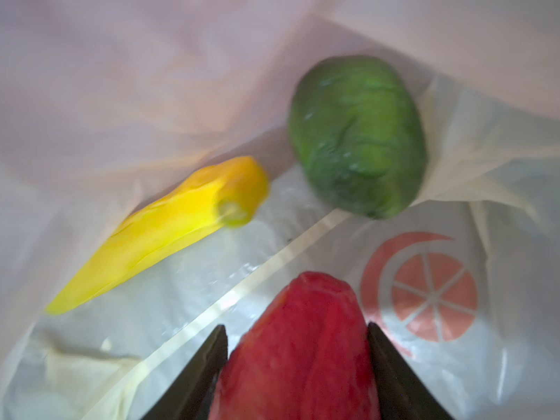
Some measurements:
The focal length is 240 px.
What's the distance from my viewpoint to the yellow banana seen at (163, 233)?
13.9 cm
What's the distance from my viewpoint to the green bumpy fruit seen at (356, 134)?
9.2 cm
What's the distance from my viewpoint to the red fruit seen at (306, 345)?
7.1 cm
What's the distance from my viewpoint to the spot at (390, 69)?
9.4 cm
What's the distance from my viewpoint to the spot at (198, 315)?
16.3 cm
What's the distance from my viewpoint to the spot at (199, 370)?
7.3 cm
